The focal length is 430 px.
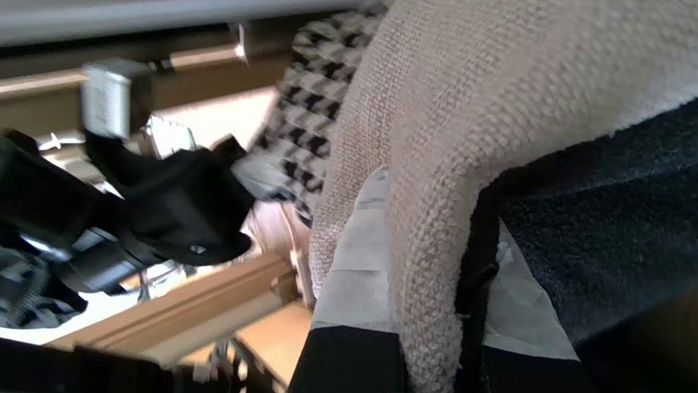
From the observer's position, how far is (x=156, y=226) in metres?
0.299

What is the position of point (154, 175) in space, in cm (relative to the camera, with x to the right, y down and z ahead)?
(-12.7, -1.4, 29.8)

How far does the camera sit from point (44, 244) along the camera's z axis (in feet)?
0.931

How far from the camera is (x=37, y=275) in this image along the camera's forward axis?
11.69 inches

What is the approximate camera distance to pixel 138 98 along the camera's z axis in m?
0.282

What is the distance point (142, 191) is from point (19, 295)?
10.5cm

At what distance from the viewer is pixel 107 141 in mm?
294

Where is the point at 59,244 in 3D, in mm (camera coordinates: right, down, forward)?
(-182, 30, 288)

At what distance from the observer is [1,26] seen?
0.447 m

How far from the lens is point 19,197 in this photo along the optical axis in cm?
27.3

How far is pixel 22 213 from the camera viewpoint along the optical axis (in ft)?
0.896

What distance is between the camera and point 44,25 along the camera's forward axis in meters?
0.468

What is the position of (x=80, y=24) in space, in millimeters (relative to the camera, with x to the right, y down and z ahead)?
(-283, -182, 488)
